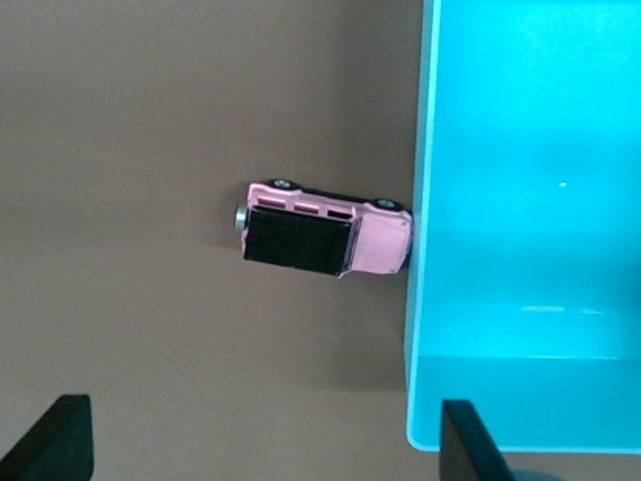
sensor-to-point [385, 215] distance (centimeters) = 43.5
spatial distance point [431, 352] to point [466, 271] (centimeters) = 7.8
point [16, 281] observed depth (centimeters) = 49.0
